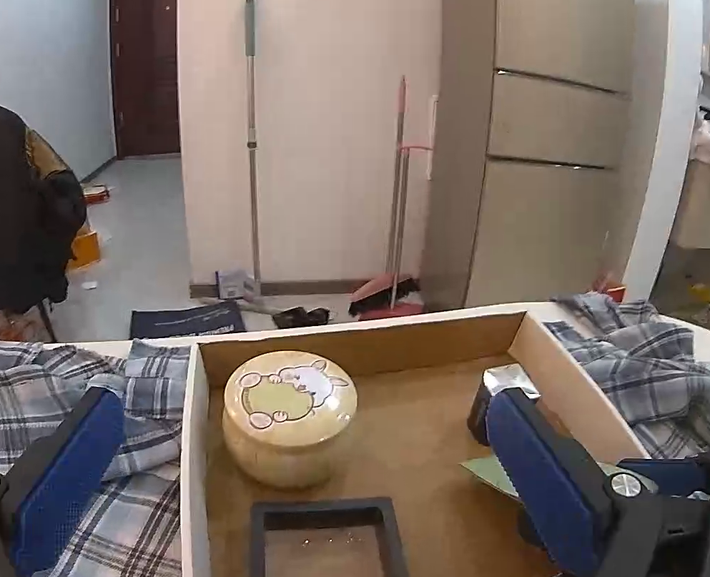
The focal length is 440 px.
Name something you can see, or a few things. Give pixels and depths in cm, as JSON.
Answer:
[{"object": "round tin", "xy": [289, 417], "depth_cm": 20.7}, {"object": "frame case", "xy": [329, 564], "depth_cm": 18.3}, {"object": "fridge", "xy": [558, 67], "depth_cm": 104.8}, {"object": "box", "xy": [193, 496], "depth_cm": 17.4}]

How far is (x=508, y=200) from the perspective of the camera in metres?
1.240

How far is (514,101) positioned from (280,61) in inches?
31.45

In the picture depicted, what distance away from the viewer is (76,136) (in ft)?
9.217

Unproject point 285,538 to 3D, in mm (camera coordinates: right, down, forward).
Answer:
(-31, 125, 192)

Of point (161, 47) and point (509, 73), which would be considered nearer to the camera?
point (509, 73)

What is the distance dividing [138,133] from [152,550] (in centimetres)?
432.4

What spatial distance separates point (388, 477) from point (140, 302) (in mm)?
1689

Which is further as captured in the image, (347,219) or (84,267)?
(84,267)

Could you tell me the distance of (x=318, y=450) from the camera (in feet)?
0.667

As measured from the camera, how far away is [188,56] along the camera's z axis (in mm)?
1293

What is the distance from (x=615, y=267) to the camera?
1.602 m

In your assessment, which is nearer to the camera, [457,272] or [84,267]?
[457,272]

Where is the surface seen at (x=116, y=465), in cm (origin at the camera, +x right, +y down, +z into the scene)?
(-13.4, 10.5, 21.3)

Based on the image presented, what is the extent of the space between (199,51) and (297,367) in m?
1.451

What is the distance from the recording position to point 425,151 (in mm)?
1600

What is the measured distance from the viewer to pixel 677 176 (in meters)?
1.379

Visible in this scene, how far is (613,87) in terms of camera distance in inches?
43.07
